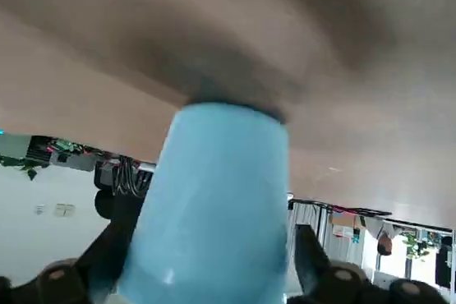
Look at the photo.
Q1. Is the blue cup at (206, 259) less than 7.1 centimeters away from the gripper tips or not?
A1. Yes.

